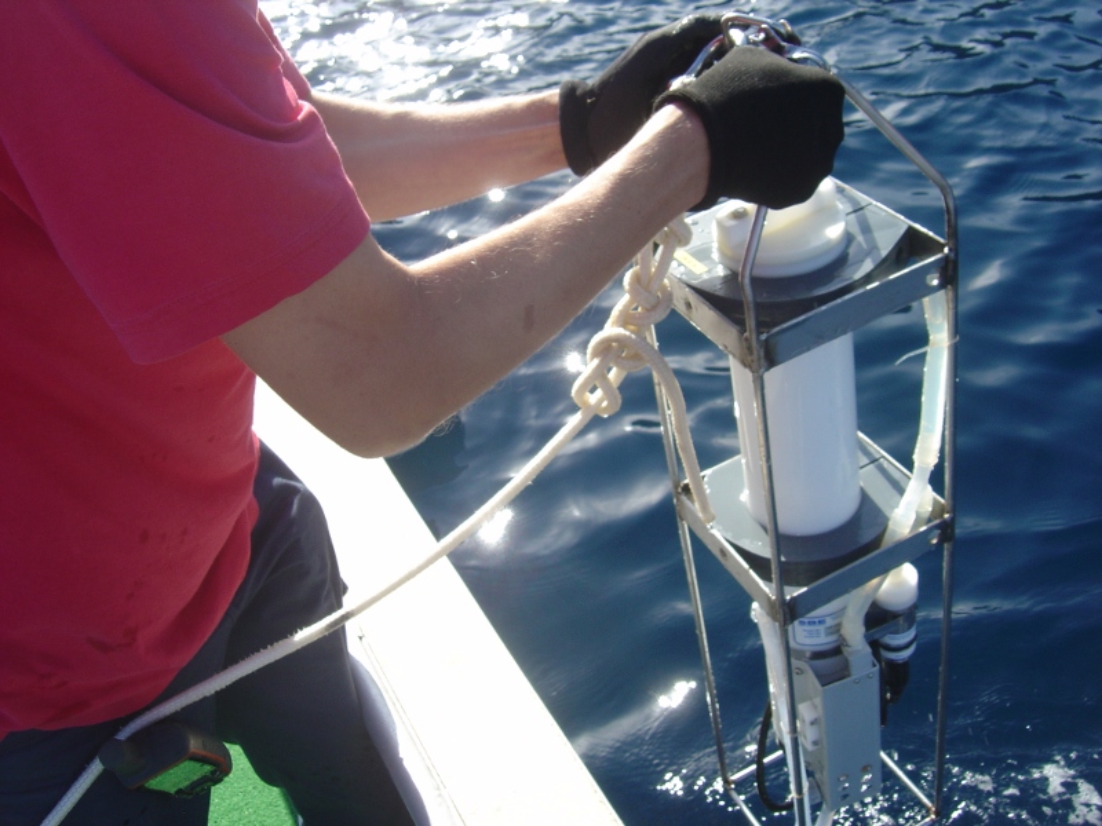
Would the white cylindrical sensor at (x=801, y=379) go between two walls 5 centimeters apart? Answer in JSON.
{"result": false}

